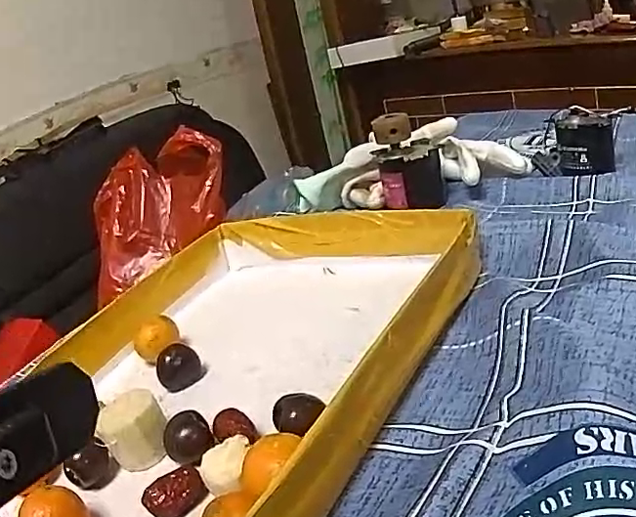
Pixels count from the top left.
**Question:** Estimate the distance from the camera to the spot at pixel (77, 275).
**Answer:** 1.29 meters

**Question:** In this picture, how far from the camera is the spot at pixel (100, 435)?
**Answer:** 0.29 meters

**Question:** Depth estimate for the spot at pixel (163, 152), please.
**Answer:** 1.03 meters

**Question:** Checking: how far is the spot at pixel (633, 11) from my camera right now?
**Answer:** 1.24 meters

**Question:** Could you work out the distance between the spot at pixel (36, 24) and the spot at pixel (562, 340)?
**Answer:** 1.60 meters

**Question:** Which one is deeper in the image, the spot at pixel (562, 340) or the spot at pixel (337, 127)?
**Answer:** the spot at pixel (337, 127)

